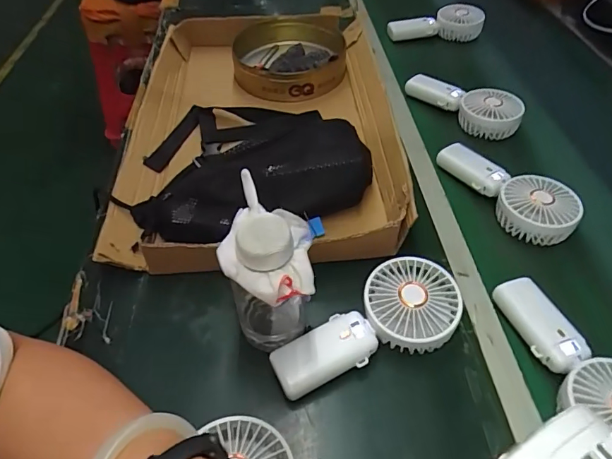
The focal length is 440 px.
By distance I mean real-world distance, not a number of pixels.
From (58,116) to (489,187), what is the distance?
1.57 metres

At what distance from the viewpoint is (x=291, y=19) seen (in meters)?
0.74

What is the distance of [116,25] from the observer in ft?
3.77

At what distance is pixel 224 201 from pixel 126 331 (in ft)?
0.53

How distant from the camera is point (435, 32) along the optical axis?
0.82m

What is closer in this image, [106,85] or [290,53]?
[290,53]

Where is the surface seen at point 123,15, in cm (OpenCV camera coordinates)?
(-48.3, -56.3, 111.3)

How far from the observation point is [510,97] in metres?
0.64

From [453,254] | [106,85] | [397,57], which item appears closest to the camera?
[453,254]

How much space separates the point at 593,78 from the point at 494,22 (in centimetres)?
25.9

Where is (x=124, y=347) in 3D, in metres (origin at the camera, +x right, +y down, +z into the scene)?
(-0.176, 0.114, 0.431)

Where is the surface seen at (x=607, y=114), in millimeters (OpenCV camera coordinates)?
(413, -158, 593)

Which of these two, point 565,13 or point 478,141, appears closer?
point 478,141

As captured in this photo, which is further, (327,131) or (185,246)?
(327,131)

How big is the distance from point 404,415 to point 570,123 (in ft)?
1.55

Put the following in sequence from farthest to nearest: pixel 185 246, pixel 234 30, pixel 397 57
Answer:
pixel 397 57 → pixel 234 30 → pixel 185 246

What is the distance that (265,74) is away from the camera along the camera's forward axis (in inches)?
25.43

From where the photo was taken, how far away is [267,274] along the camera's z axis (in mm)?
334

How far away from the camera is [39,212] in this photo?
1686mm

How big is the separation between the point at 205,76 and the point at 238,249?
486mm

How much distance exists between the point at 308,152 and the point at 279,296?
23.9 centimetres

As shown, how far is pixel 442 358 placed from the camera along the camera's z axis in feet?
1.37

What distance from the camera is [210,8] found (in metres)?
0.85
